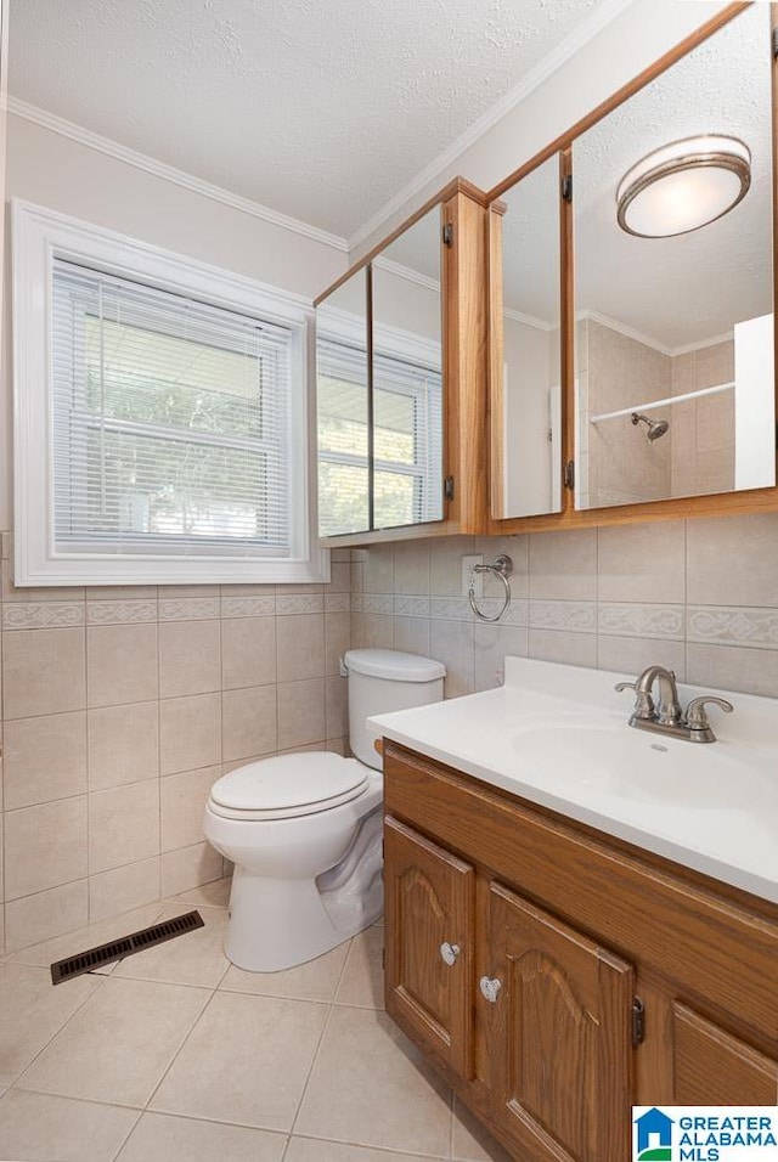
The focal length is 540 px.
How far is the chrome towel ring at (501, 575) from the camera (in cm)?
161.1
